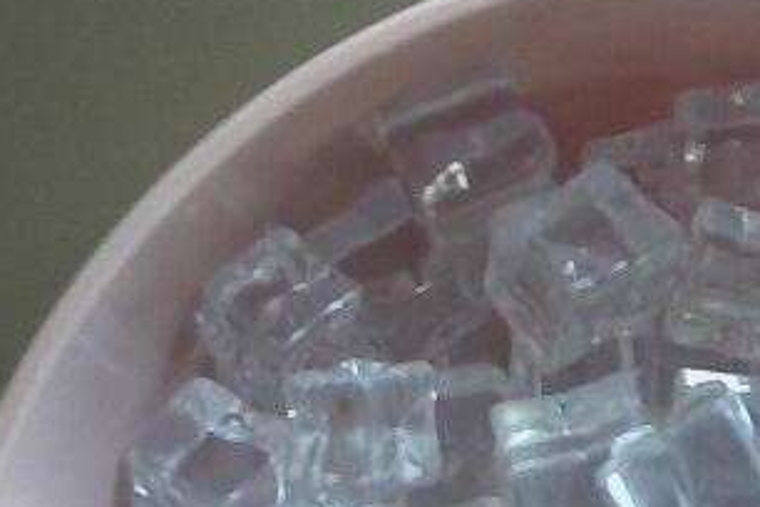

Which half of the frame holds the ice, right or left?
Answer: Right.
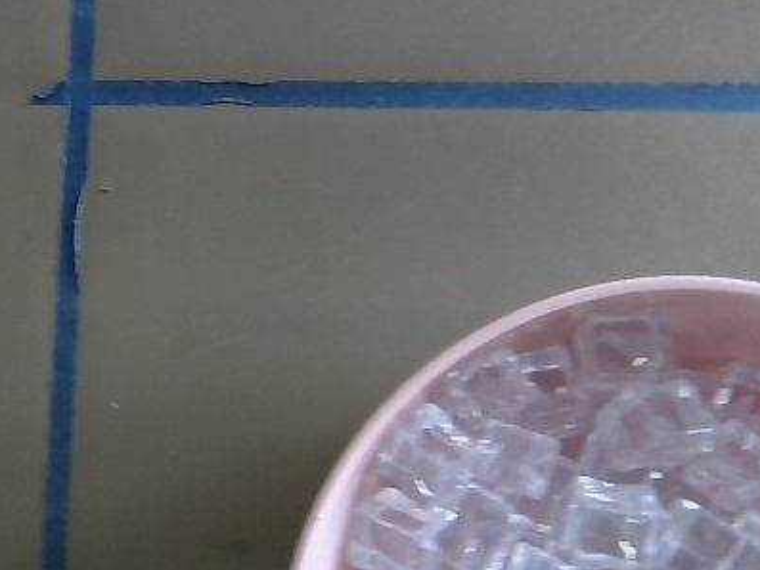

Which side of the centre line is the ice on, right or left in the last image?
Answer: Right.
